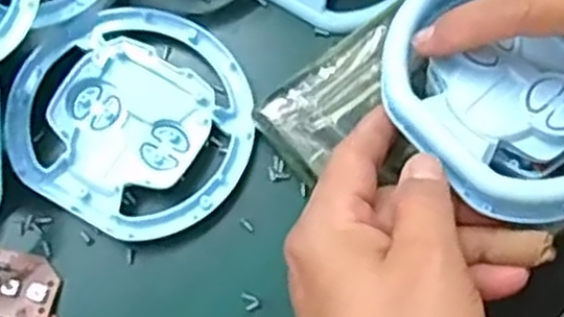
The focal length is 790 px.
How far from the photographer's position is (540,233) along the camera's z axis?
29.9 centimetres

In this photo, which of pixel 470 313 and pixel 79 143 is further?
pixel 79 143

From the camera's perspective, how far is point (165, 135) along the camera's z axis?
355 millimetres

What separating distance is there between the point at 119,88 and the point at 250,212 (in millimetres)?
81

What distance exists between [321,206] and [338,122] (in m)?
0.075

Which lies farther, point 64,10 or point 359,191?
point 64,10

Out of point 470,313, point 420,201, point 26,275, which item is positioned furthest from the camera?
point 26,275

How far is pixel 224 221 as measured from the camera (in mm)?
348

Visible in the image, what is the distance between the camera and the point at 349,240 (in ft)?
0.832

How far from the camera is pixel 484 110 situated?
300mm

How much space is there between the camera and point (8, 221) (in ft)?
1.148

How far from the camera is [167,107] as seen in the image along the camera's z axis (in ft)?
1.159

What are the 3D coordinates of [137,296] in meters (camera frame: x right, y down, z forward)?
(-0.062, 0.060, 0.341)

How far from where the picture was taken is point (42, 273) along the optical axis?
1.117 feet

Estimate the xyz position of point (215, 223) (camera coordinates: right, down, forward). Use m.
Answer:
(-0.029, 0.029, 0.347)

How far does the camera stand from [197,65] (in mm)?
367

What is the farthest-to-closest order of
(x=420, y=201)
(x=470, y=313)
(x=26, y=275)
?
(x=26, y=275) > (x=420, y=201) > (x=470, y=313)

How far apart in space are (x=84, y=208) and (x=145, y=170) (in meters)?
0.031

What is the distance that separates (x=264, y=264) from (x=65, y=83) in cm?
11.9

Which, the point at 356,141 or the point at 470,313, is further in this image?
the point at 356,141

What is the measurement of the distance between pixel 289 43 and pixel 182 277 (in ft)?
0.390

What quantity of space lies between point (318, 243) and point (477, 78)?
99mm

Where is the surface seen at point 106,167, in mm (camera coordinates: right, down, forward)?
(-76, 4, 345)
